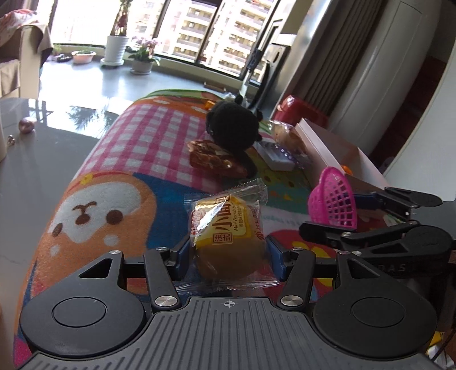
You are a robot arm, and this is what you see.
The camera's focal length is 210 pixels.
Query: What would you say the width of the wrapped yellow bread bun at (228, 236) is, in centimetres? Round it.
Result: 4 cm, roughly.
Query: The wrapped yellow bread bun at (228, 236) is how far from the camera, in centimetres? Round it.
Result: Depth: 13 cm.
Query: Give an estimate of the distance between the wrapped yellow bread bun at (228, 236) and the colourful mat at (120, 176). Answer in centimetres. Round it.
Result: That's roughly 15 cm.
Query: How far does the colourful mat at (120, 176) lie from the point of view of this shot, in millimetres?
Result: The depth is 211 mm.
